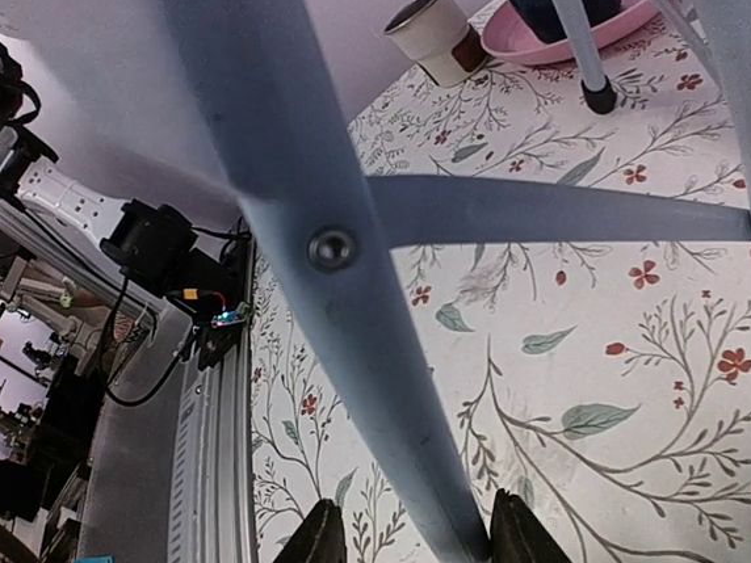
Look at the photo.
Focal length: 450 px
Shift the hand to face the small white cup: how much over and up or down?
A. right: 0.02 m, then up: 0.14 m B. right: 0.02 m, then down: 0.14 m

A.

Estimate the distance between the camera and the small white cup.
A. 0.36 m B. 1.66 m C. 0.77 m

A.

